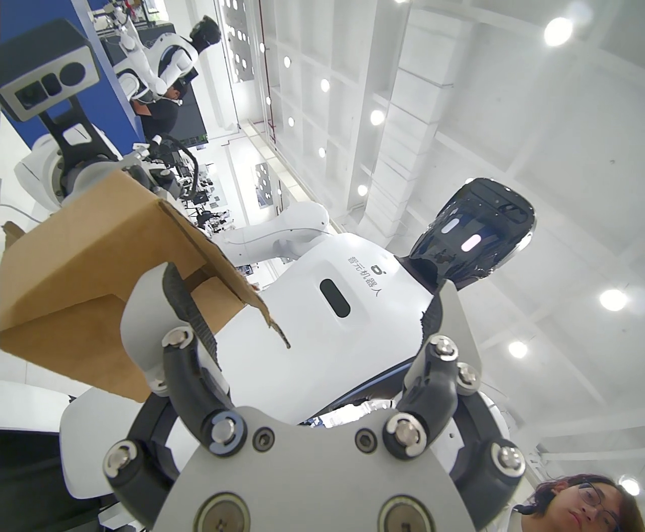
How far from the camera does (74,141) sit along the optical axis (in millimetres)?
195

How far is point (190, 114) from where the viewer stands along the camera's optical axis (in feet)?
13.693

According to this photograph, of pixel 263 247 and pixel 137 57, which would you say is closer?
pixel 263 247

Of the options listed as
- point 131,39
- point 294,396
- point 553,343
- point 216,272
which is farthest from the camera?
point 553,343

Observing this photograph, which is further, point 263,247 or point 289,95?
point 289,95

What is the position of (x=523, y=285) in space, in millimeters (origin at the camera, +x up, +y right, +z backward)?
(-204, 3204, -3546)

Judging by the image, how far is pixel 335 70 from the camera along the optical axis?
468.8cm

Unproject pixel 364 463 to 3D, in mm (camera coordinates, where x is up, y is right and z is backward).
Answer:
(-44, 11, -53)

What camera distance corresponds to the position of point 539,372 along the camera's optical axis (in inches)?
149.55

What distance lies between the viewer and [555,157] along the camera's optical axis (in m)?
2.724

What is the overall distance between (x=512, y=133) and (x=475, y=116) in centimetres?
64.8

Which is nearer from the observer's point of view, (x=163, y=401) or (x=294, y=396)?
(x=163, y=401)

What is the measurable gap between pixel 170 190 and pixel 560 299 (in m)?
4.632

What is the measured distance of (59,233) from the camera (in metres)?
0.099

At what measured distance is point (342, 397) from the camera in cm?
34.3

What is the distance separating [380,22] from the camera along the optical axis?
3.615 m

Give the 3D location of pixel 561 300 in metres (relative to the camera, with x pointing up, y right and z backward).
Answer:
(-0.381, 3.432, -3.131)

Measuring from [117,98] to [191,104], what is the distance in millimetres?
4244

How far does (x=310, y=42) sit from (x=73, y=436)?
6.976 metres

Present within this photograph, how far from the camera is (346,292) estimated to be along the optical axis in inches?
14.09

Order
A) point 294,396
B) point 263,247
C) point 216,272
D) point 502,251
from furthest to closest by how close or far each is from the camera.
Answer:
1. point 263,247
2. point 502,251
3. point 294,396
4. point 216,272

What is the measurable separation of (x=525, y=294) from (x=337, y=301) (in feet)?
14.949

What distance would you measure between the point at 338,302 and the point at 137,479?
0.314 meters
